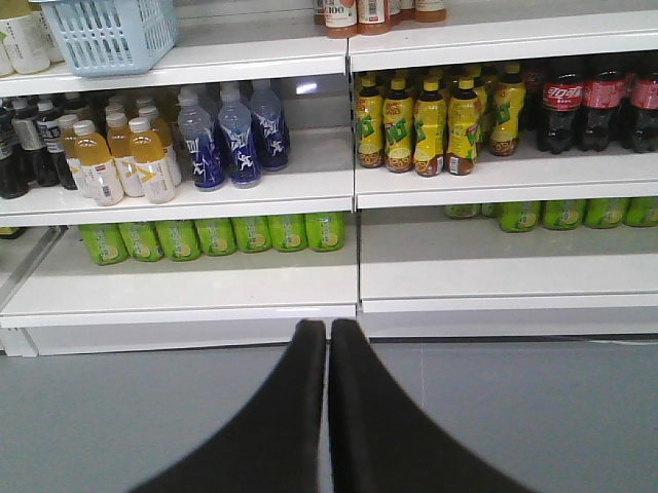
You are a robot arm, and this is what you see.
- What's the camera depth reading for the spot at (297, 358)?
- 3.9 inches
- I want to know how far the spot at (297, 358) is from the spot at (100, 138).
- 43.9 inches
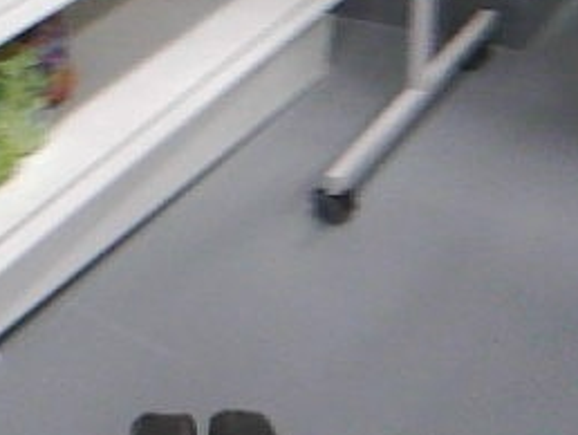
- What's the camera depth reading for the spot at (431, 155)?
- 71.4 inches
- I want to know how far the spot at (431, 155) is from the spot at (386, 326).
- 16.9 inches
